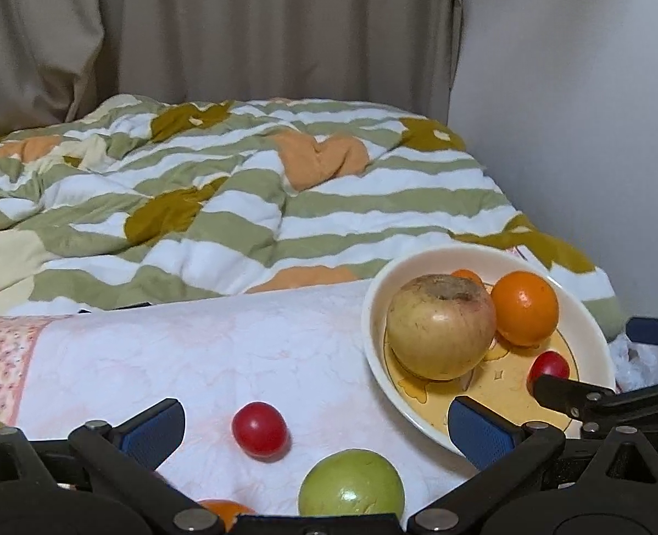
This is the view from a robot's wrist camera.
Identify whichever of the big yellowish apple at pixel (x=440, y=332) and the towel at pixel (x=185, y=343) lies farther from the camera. The towel sits farther back.
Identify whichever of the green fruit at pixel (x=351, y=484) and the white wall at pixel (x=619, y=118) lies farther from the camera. The white wall sits farther back.
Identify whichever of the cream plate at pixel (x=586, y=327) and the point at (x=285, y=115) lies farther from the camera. The point at (x=285, y=115) sits farther back.
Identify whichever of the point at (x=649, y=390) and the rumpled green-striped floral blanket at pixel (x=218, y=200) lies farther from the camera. The rumpled green-striped floral blanket at pixel (x=218, y=200) sits farther back.
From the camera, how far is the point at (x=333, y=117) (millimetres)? I'd estimate 1082 millimetres.
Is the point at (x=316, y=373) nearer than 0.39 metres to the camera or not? Yes.
